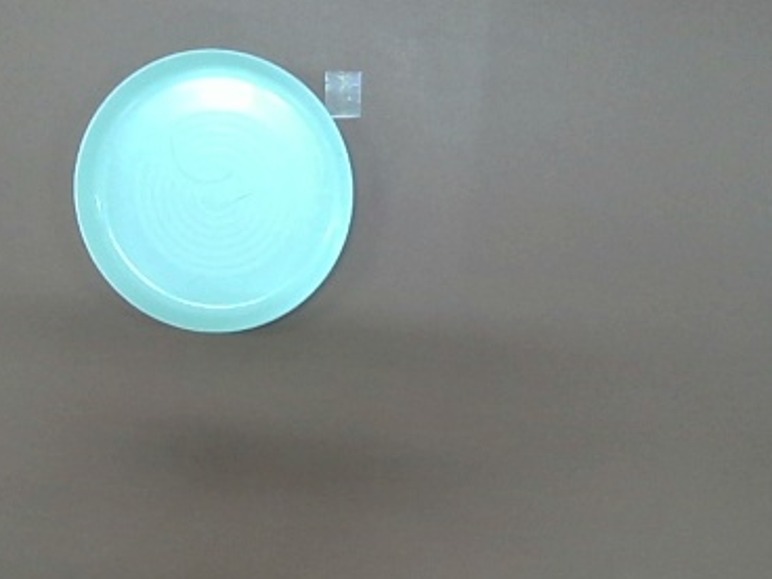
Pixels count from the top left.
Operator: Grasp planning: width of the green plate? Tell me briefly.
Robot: 18.6 cm, roughly.
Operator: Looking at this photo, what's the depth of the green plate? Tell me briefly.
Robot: The green plate sits about 54.9 cm away.
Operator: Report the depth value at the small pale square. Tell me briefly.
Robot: It's roughly 53.6 cm from the lens.
